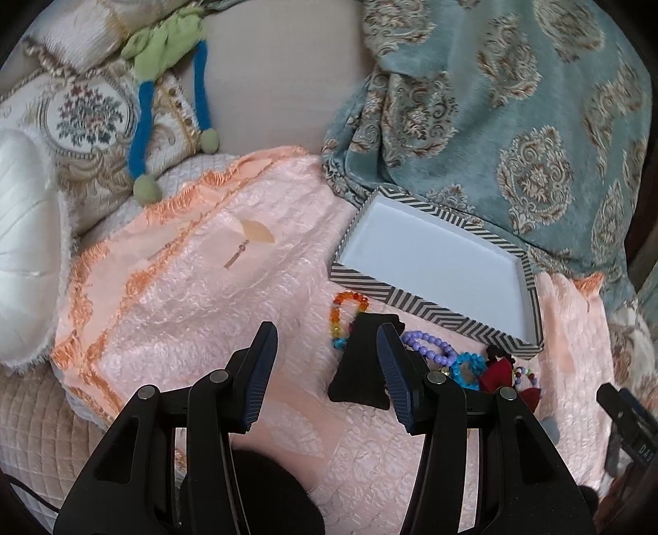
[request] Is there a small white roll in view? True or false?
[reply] False.
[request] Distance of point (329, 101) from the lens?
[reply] 19.4 inches.
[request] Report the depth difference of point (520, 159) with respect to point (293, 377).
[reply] 5.7 inches.
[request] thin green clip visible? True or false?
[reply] False.
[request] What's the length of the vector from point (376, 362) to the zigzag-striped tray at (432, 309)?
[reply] 4.4 inches.
